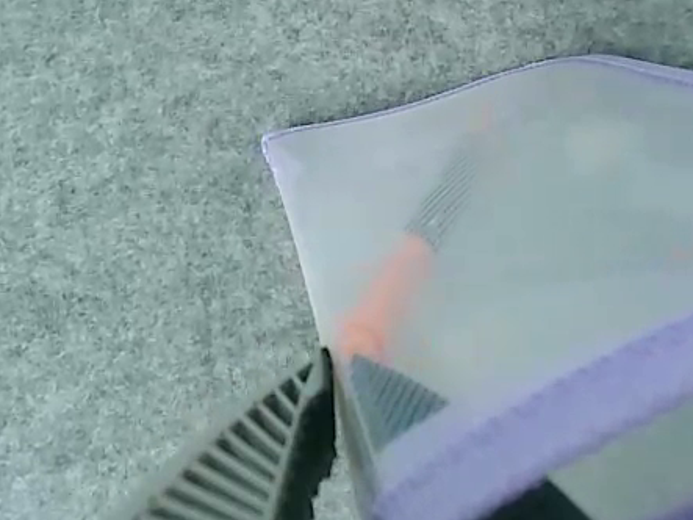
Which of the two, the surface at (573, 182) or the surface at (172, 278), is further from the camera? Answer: The surface at (172, 278) is farther.
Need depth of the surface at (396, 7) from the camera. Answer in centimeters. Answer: 29 cm or so.
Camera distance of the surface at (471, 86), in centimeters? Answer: Somewhere near 27 cm.
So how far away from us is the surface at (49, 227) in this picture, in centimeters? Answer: 30 cm or so.
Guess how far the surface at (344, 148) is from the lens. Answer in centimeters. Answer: About 26 cm.
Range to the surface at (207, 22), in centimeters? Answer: Around 30 cm.
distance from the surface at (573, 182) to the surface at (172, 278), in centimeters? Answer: My estimate is 16 cm.
